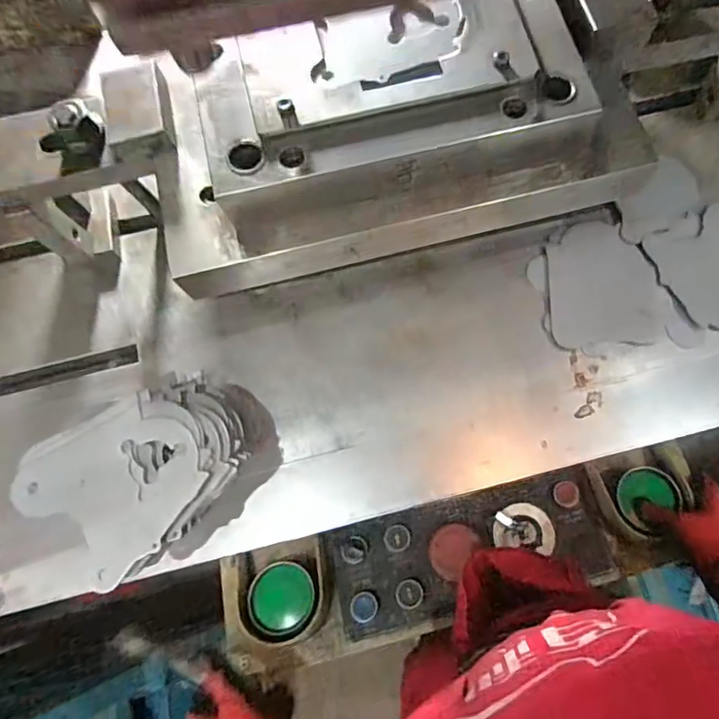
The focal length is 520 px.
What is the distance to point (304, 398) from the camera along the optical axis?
0.572 meters

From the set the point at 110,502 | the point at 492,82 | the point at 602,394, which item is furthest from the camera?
the point at 602,394

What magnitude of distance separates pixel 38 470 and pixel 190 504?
0.136 m

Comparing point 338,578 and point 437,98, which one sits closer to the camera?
point 437,98

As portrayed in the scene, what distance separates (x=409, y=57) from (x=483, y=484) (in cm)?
40.1

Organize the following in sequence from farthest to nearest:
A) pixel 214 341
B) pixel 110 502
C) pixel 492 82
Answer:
1. pixel 214 341
2. pixel 110 502
3. pixel 492 82

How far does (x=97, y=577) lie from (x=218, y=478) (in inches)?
4.69

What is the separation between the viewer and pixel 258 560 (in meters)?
0.611

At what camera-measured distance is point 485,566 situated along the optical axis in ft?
1.550

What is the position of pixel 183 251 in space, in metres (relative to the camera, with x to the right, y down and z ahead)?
(-0.145, -0.091, 0.469)

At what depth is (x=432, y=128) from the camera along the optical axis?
1.405 feet

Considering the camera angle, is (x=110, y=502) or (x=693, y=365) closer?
(x=110, y=502)

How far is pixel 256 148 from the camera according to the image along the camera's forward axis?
0.432 metres

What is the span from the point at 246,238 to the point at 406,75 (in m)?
0.190

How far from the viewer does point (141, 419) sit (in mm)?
488

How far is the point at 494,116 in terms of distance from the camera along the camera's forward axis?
418 mm

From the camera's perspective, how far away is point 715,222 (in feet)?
1.837

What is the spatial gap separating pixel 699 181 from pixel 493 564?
0.503 meters

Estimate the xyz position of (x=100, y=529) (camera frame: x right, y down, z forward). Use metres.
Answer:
(-0.208, 0.140, 0.462)

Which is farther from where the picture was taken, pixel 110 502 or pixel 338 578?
pixel 338 578

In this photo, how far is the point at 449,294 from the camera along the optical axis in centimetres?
57.4

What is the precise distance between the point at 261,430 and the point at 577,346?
350 mm

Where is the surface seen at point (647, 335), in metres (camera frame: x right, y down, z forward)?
(0.318, -0.026, 0.539)
